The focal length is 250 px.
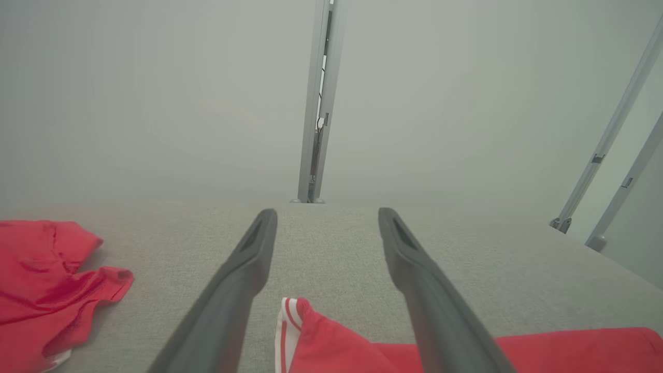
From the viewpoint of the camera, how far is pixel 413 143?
2.446ft

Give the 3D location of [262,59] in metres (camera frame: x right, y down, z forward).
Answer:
(-0.158, -0.320, 0.583)

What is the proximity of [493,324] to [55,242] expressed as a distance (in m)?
0.450

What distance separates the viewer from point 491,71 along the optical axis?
68.9cm

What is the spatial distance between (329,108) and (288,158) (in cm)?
17.4

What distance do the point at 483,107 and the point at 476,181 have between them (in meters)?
0.237

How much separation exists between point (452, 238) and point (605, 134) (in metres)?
0.896

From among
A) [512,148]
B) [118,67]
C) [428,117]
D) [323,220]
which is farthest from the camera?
[512,148]

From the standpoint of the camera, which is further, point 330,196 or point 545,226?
point 330,196

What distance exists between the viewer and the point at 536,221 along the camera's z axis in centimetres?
55.0

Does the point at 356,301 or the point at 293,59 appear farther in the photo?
the point at 293,59

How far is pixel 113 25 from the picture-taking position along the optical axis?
501 millimetres

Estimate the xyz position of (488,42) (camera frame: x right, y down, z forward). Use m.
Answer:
(0.420, -0.414, 0.657)

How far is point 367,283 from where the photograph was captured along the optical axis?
11.08 inches

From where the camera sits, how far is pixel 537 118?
2.522ft

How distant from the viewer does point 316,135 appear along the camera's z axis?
0.698 m

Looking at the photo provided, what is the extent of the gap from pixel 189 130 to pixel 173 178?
138mm

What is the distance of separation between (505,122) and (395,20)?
1.479ft

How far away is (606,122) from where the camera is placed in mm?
806

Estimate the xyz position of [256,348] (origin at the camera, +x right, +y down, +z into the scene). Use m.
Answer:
(-0.059, 0.121, 0.201)

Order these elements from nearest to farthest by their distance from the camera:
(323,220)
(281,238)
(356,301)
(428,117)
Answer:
(356,301) → (281,238) → (323,220) → (428,117)

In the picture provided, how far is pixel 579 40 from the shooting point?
2.253 feet

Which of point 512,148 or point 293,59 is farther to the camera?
point 512,148
